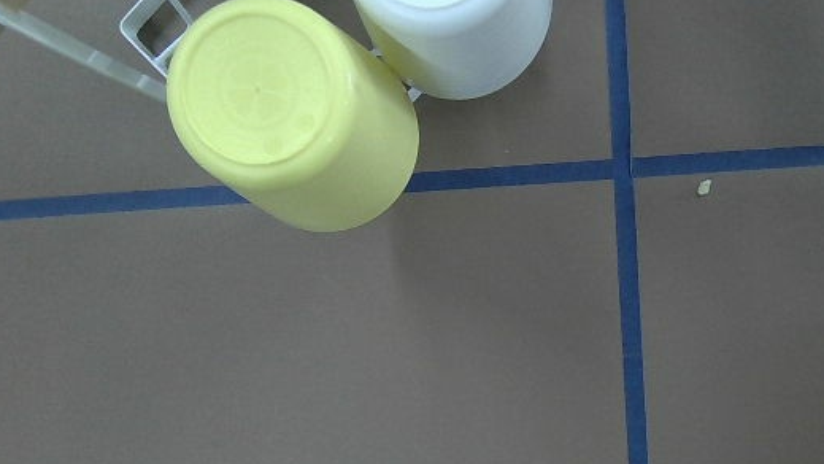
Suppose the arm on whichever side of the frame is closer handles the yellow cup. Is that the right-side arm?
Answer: no
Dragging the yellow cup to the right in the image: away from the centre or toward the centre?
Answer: toward the centre
